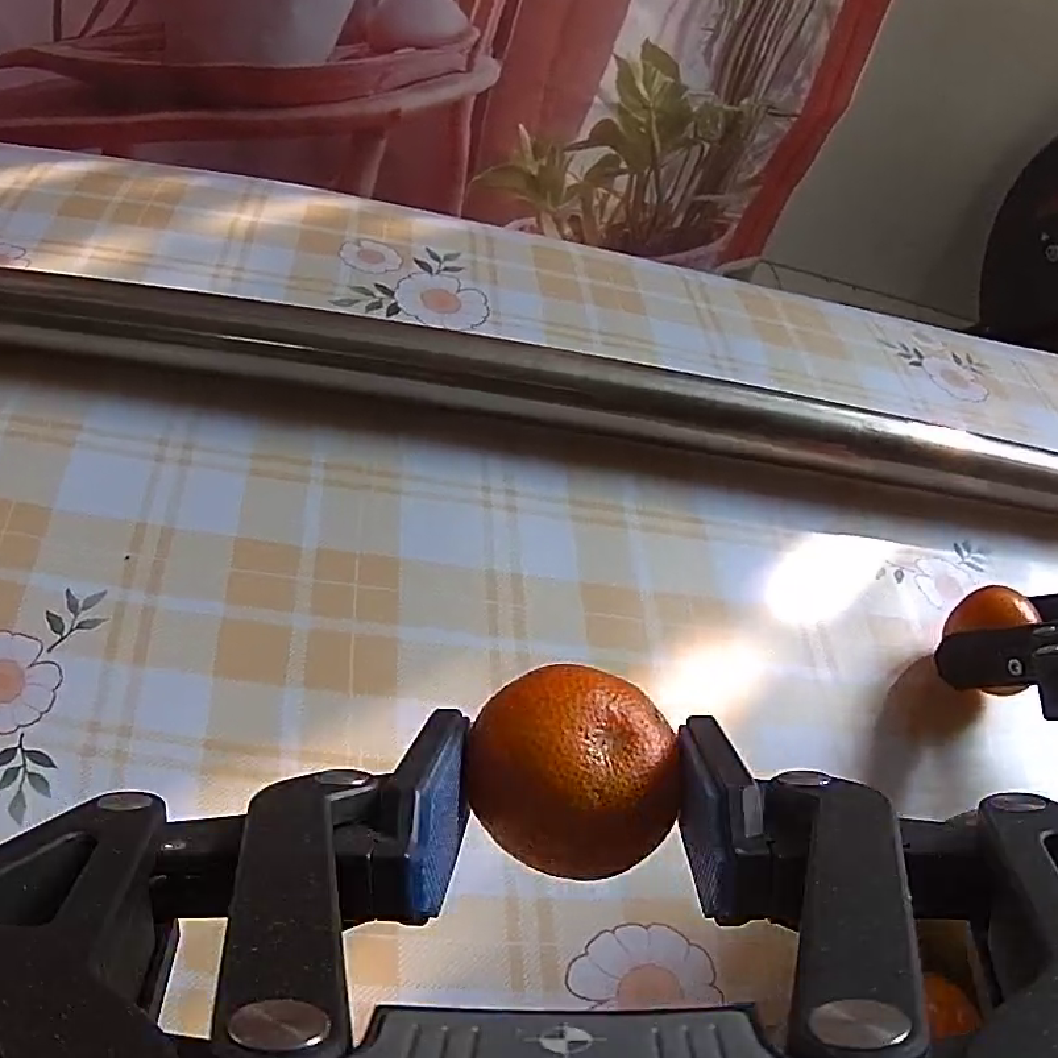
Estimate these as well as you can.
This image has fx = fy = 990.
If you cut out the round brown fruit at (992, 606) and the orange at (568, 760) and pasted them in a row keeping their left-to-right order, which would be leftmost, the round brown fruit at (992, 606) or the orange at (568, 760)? the orange
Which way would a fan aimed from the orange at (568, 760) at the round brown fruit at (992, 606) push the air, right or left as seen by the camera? right
